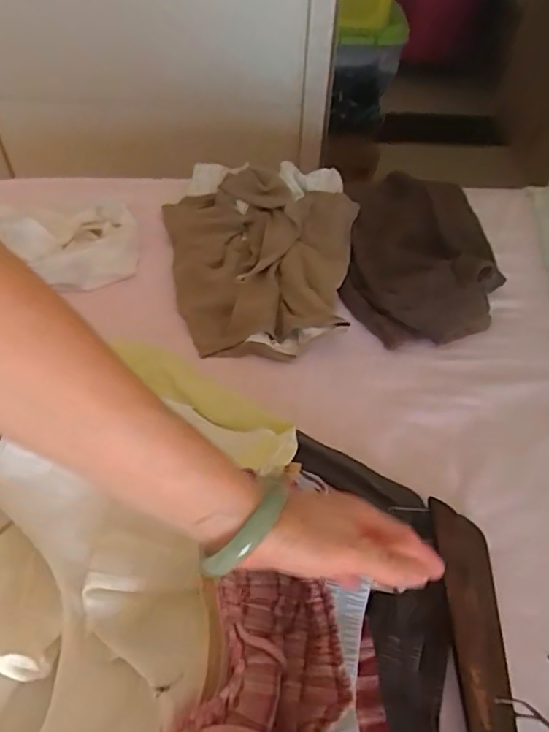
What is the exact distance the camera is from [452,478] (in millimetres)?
569

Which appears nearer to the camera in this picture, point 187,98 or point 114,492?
point 114,492

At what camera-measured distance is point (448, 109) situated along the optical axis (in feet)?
6.699

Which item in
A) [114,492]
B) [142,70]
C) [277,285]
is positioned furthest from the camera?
[142,70]

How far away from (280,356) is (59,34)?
40.67 inches

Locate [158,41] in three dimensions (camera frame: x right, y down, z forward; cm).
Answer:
(-24.5, -68.2, 119.5)

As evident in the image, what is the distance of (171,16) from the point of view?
1138 millimetres

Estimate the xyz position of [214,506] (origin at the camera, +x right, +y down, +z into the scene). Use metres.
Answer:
(-0.031, 0.073, 0.297)

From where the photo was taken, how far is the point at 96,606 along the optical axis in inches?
15.59

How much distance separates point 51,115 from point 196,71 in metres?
0.369

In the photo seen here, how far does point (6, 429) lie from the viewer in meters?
0.281

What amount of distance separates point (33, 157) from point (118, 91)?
0.882 ft

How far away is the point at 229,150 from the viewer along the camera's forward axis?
4.375 feet

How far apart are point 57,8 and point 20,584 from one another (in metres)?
1.256

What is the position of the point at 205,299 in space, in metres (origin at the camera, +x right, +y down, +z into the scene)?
(-0.087, -0.085, 0.720)

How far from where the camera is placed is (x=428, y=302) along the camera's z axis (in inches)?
27.11

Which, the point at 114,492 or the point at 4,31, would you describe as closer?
the point at 114,492

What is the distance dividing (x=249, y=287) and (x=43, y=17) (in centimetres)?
96.9

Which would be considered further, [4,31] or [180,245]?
[4,31]

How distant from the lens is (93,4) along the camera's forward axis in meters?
1.181

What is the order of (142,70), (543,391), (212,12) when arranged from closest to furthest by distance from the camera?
(543,391) < (212,12) < (142,70)

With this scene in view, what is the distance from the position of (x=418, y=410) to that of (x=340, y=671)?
12.36 inches

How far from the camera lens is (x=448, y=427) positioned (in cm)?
61.7
